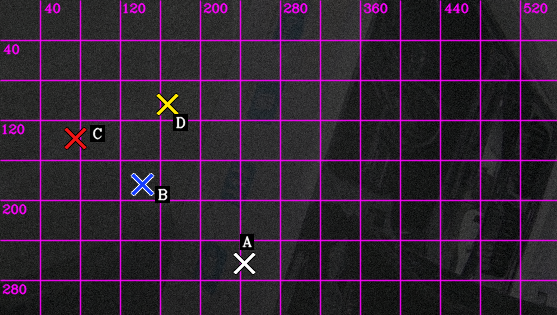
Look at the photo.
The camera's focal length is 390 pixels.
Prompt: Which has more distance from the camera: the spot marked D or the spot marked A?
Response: the spot marked D

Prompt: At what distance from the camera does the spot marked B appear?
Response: 14.3 centimetres

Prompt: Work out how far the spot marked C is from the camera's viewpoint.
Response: 12.5 centimetres

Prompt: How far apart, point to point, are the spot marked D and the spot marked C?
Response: 3.4 centimetres

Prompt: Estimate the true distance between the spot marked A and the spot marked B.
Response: 5.2 centimetres

